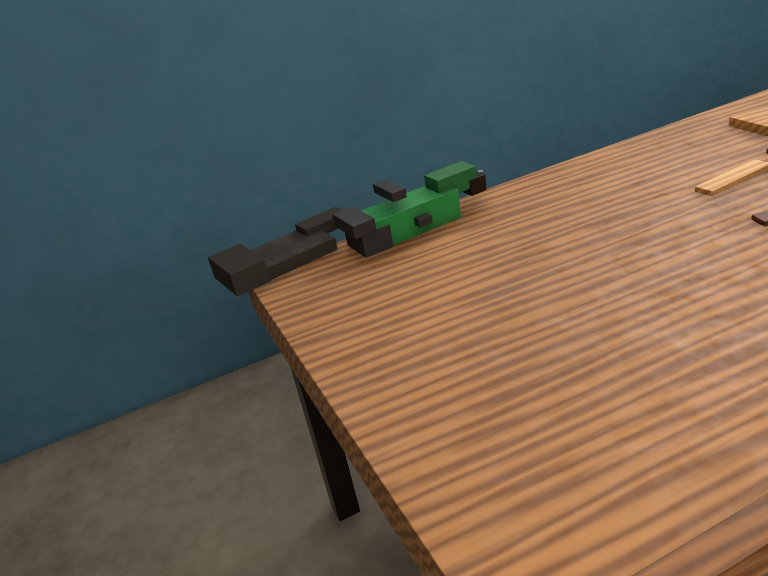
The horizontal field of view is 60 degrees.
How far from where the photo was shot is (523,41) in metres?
2.749

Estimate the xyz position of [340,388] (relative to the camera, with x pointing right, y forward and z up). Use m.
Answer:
(-0.077, 1.183, -0.179)

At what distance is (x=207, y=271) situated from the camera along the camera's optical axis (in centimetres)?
255.3

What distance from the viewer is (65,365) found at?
2460mm

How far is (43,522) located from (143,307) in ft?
2.613

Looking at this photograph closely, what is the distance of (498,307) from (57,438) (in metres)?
2.007

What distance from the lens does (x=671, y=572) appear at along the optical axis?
767 millimetres

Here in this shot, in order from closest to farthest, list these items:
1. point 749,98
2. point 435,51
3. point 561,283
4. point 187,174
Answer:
point 561,283 < point 749,98 < point 187,174 < point 435,51

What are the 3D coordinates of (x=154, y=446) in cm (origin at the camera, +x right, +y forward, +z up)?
(-84.4, 244.3, -58.3)

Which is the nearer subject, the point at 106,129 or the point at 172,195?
the point at 106,129

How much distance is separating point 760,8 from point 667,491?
3.220m

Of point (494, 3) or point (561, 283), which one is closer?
point (561, 283)

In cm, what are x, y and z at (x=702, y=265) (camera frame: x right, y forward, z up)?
(63.8, 133.2, 4.5)

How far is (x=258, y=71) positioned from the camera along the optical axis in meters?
2.342

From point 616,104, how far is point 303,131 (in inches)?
60.16

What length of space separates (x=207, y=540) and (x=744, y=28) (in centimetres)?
330.4

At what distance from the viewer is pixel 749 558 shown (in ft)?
2.540

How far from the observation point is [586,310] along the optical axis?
1.264 meters

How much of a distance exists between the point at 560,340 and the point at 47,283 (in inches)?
73.62

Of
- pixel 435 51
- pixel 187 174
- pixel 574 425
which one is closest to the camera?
pixel 574 425

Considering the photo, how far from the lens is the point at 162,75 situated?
7.265ft

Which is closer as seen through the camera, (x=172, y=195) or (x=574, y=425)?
(x=574, y=425)

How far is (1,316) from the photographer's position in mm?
2296
